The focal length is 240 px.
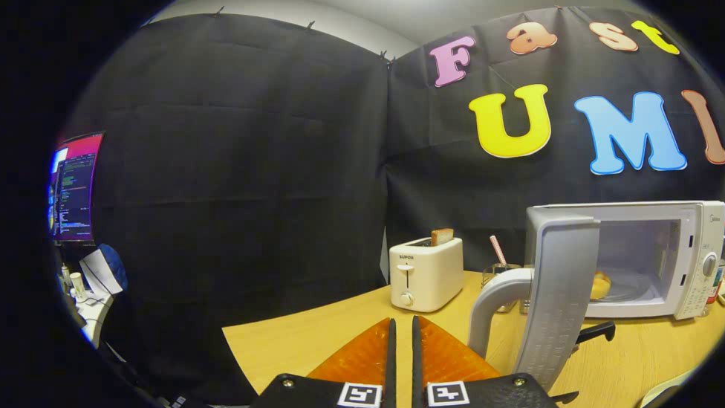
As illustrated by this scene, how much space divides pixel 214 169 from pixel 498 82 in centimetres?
105.4

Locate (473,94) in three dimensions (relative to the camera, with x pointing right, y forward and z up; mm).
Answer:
(406, 791, 504)

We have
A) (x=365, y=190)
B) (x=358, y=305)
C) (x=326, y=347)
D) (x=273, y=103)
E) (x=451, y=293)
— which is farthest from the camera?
(x=365, y=190)

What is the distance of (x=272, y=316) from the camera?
0.719 metres

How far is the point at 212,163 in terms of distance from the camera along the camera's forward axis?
0.679 meters

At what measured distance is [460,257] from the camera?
1.778 feet

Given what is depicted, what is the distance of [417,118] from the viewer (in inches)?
38.66

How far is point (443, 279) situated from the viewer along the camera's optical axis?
467 mm

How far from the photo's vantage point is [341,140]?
3.150ft

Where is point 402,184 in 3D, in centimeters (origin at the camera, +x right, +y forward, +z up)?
(16.4, 100.6, 9.4)

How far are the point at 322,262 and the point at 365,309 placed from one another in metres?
0.366

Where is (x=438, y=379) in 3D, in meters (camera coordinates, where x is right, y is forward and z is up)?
(0.026, 0.068, -0.078)

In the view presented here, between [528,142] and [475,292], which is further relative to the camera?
[528,142]

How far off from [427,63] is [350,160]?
2.269 feet

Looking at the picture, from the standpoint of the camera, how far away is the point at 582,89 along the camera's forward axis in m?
0.446

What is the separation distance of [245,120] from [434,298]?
0.858m

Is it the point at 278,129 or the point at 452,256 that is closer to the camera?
the point at 452,256

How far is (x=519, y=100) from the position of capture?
0.640m

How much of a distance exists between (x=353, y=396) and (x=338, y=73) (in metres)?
1.209

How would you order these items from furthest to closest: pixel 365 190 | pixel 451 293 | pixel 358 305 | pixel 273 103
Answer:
pixel 365 190
pixel 273 103
pixel 358 305
pixel 451 293

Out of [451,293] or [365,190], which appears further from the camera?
[365,190]

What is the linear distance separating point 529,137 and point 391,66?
0.934 metres

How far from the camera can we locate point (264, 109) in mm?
790
